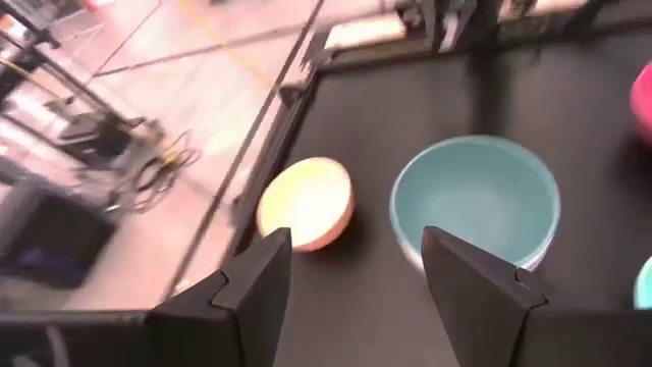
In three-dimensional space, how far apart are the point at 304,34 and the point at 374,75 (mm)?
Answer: about 2167 mm
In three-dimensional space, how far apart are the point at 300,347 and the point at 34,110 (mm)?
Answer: about 3080 mm
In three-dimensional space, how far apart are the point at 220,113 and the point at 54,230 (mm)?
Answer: about 1275 mm
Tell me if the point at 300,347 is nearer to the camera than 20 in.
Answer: yes
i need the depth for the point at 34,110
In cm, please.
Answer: about 246.0 cm
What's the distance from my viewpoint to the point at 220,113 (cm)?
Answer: about 246.1 cm
